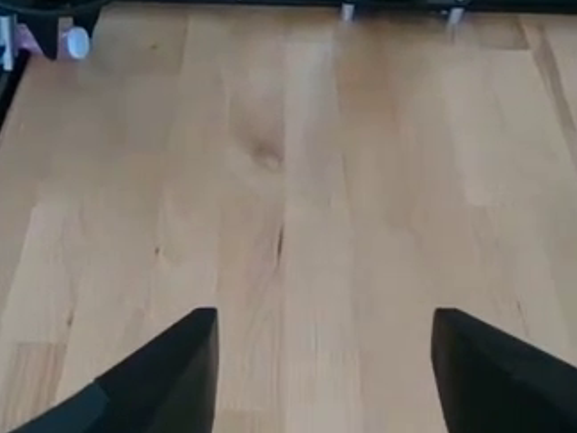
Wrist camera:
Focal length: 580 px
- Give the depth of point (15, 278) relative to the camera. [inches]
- 15.5 inches.
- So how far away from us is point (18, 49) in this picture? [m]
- 0.535 meters.
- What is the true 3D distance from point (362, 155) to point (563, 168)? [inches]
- 6.5 inches.
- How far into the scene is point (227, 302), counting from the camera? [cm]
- 38.9 centimeters.
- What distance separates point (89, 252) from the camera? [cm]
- 40.8 centimeters.
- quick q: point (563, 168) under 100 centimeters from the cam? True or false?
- True.
